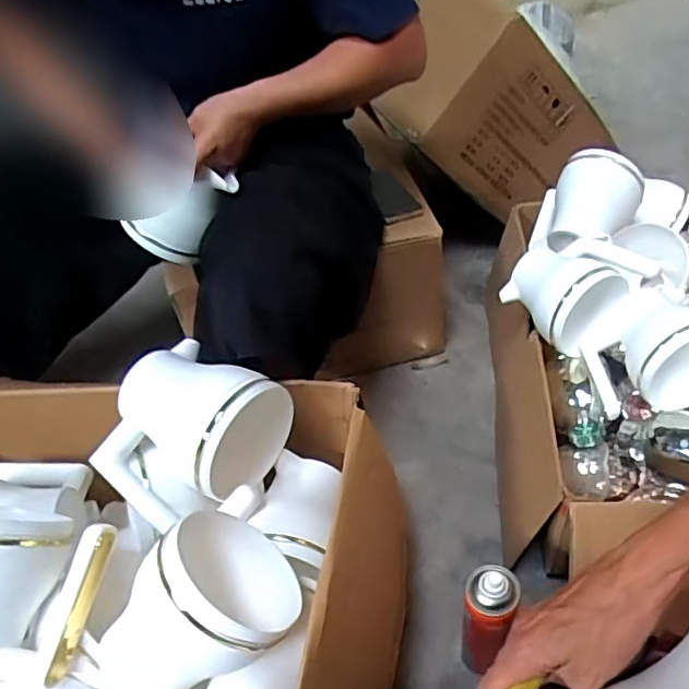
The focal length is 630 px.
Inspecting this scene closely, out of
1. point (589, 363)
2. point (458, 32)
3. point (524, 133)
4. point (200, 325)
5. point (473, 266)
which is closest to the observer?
point (200, 325)

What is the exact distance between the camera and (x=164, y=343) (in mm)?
1387

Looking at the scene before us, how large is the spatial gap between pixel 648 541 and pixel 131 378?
543 millimetres

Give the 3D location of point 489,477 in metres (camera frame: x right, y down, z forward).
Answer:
(0.243, 0.223, 1.019)

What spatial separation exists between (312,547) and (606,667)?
0.37m

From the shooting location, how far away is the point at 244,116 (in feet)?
2.83

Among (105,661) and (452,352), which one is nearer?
(105,661)

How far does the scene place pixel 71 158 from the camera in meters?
0.96

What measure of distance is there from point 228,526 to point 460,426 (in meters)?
0.57

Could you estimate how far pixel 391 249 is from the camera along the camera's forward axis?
1.05m

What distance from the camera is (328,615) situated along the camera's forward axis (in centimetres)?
55.3

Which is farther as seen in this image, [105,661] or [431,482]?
[431,482]

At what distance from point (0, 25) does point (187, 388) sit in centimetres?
55.2

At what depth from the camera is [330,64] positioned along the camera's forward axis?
847 mm

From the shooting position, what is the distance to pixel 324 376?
117.7 centimetres

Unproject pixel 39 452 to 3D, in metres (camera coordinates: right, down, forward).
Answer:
(-0.391, 0.145, 0.869)

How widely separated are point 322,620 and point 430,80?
2.804ft

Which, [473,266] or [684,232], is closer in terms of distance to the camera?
[684,232]

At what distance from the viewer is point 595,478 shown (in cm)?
86.2

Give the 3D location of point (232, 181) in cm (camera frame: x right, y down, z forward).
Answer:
(-14.2, -20.8, 88.4)

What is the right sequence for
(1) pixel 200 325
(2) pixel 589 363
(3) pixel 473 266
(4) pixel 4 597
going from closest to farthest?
(4) pixel 4 597, (1) pixel 200 325, (2) pixel 589 363, (3) pixel 473 266

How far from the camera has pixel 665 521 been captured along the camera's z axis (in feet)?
1.04

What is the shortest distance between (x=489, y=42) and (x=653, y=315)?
1.715ft
